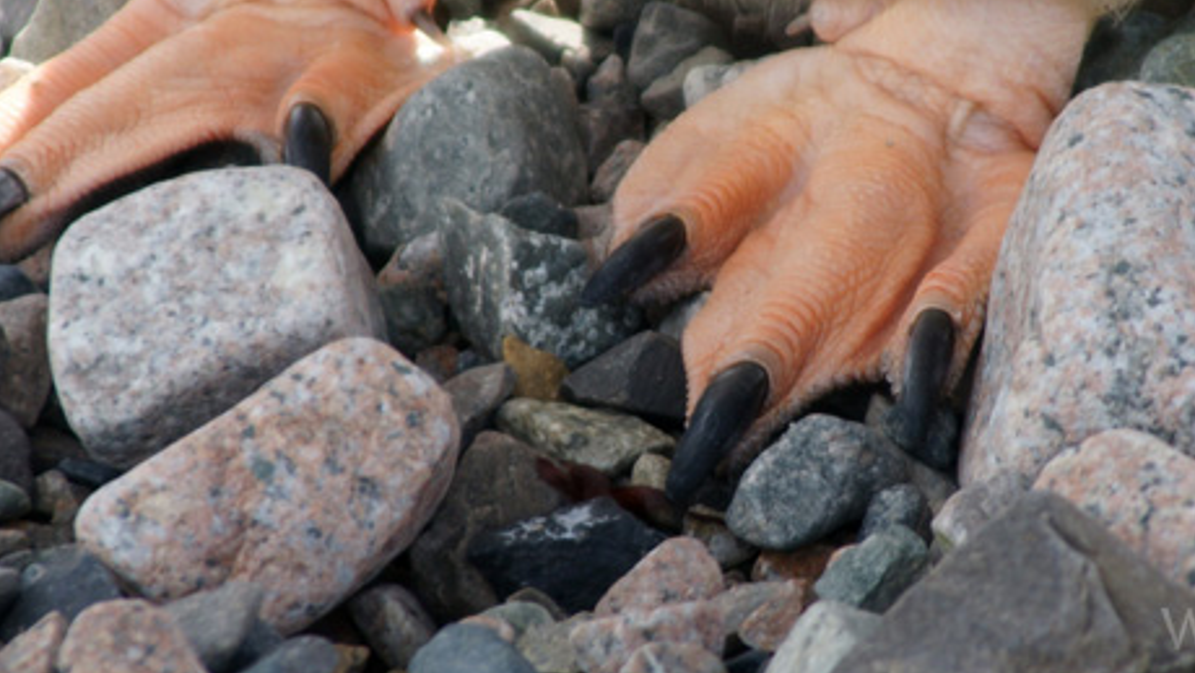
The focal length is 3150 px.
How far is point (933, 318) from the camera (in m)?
0.497
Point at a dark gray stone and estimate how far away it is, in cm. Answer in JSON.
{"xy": [468, 149], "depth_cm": 54.9}
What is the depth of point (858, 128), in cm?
54.6
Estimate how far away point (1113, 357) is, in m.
0.450
